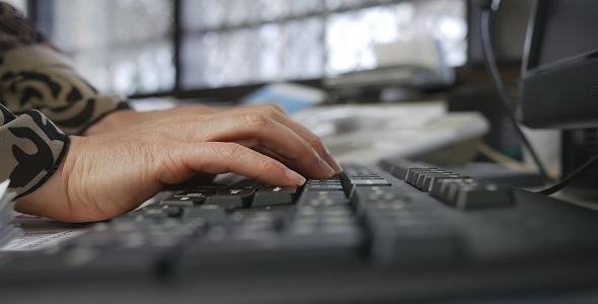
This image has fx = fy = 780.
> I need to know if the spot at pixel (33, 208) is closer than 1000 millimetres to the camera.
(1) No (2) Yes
(2)
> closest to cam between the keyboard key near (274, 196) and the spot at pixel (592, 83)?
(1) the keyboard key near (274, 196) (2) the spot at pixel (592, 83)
(1)
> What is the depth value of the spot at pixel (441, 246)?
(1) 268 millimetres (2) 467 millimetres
(1)
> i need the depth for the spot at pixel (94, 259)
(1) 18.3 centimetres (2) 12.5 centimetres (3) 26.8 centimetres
(3)
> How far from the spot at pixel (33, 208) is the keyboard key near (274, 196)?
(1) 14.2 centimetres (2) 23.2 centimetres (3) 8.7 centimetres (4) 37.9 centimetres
(1)
